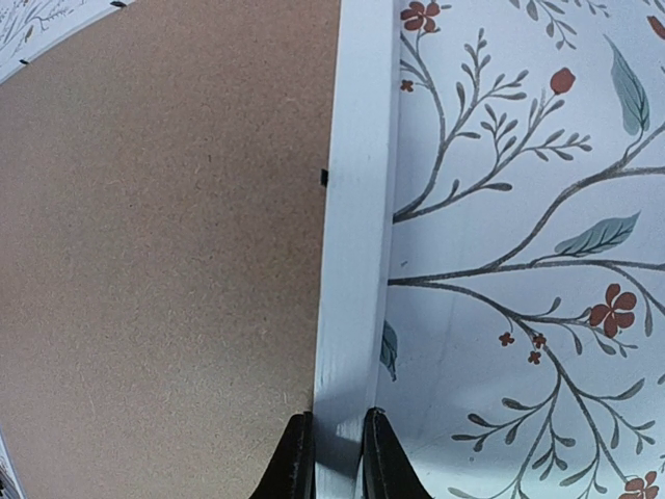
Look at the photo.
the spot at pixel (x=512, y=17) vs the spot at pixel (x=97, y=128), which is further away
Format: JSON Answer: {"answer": "spot at pixel (x=97, y=128)"}
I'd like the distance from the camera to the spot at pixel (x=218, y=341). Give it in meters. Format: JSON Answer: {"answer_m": 0.115}
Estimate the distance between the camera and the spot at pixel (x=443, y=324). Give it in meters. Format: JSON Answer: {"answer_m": 0.095}
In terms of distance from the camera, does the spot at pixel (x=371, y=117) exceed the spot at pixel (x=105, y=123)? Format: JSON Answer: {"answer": false}
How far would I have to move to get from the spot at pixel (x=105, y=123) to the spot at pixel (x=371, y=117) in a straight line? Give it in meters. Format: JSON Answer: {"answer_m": 0.120}
